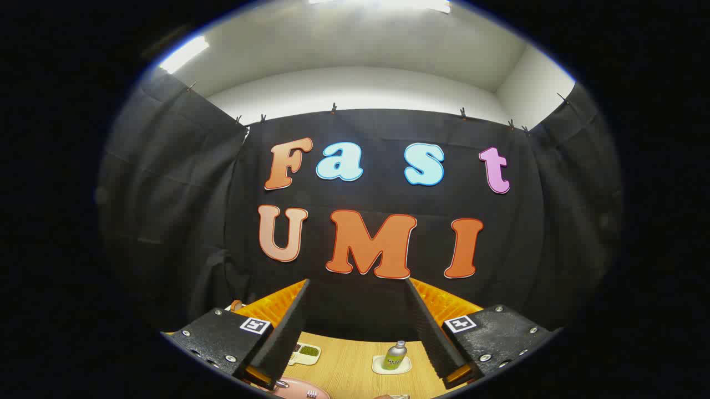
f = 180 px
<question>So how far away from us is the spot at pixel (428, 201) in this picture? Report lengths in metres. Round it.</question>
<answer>0.68 metres</answer>
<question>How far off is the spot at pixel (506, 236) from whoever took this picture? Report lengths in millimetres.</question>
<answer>584 millimetres</answer>
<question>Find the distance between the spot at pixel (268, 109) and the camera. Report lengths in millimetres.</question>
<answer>1034 millimetres</answer>
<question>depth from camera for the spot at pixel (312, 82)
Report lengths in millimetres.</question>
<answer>1012 millimetres</answer>
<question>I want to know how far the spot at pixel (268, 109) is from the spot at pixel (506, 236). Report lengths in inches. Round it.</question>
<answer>67 inches</answer>
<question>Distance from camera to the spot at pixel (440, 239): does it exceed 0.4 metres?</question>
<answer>yes</answer>
